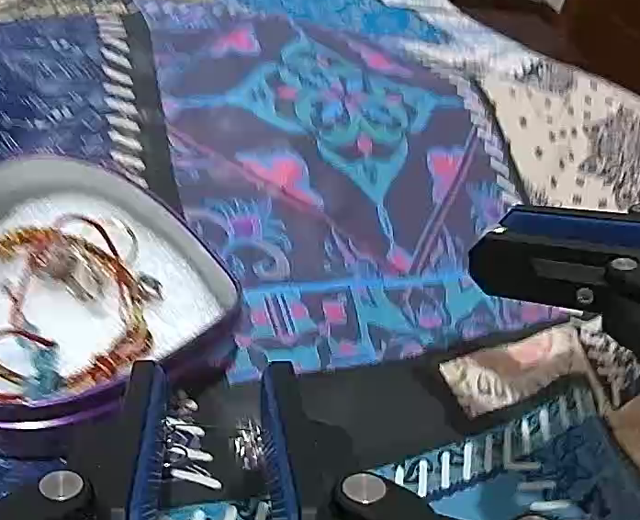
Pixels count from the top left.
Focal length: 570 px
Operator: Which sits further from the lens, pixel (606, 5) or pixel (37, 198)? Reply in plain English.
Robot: My answer is pixel (606, 5).
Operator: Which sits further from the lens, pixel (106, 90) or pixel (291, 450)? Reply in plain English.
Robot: My answer is pixel (106, 90).
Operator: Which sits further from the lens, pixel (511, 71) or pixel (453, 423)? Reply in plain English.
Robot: My answer is pixel (511, 71).
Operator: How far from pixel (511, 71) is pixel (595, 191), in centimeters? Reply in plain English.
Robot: Straight line: 15.8 centimetres.
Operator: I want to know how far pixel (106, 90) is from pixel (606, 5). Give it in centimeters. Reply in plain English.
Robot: I'd say 213.5 centimetres.
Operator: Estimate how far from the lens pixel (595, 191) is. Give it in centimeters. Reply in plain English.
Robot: 32.1 centimetres.
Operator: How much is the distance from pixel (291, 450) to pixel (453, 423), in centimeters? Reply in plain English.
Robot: 12.4 centimetres
